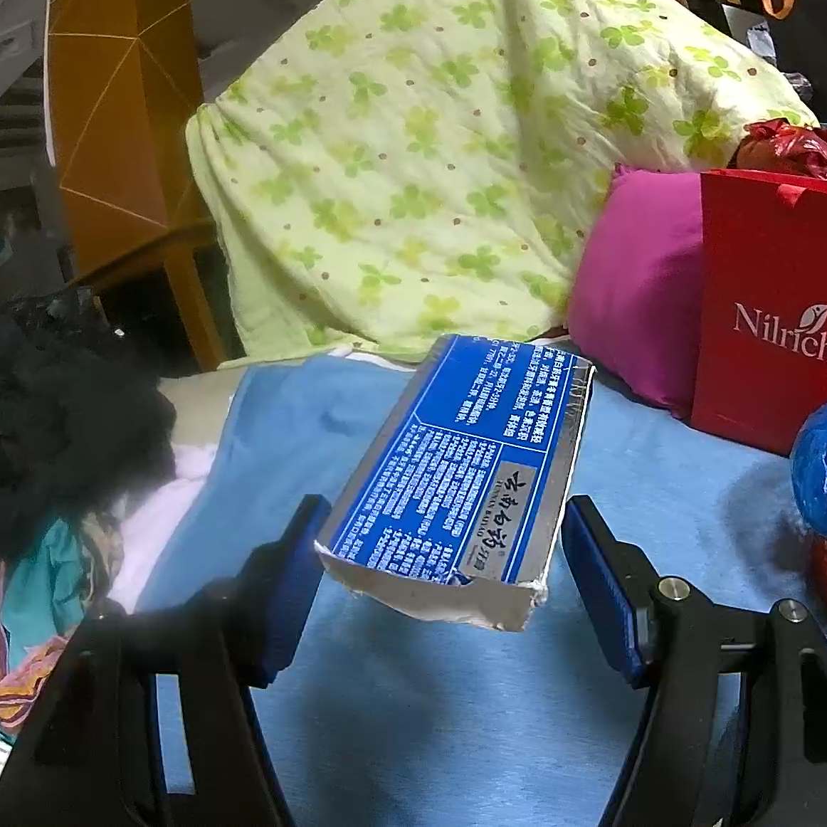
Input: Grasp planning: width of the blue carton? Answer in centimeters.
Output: roughly 5.6 centimeters
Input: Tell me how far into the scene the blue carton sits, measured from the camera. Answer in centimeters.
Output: 11.7 centimeters, roughly.
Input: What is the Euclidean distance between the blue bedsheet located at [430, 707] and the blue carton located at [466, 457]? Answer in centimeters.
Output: ~28.7 centimeters
